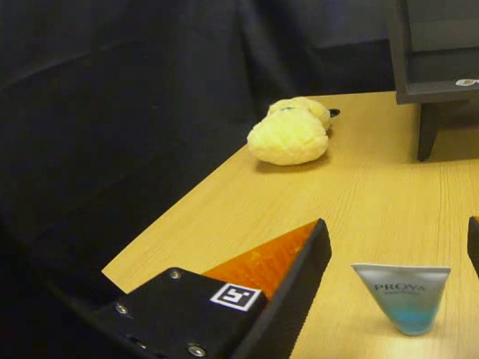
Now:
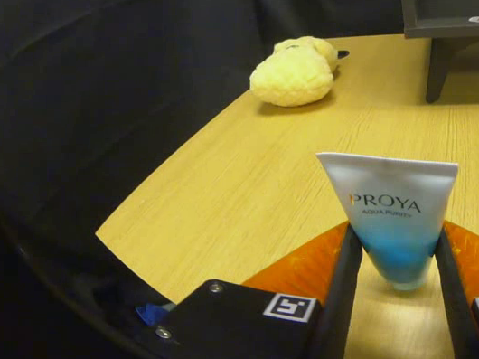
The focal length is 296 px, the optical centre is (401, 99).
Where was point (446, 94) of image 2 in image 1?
[436, 151]
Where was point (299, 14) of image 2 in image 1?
[289, 69]
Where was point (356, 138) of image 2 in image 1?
[354, 196]
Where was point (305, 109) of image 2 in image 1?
[302, 168]
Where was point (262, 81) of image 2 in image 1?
[260, 142]
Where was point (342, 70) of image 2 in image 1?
[335, 129]
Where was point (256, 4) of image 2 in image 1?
[246, 58]
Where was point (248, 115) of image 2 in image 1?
[246, 172]
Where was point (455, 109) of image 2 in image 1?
[446, 166]
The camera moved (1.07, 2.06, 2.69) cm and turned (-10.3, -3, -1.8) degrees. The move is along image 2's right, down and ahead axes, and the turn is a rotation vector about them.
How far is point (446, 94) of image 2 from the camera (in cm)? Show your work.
Same point in image 1: (436, 151)
Lens distortion: too large to triangulate
Depth ≈ 44.1 cm
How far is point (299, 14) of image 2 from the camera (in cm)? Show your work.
Same point in image 1: (289, 69)
Lens distortion: too large to triangulate
Depth ≈ 83.7 cm
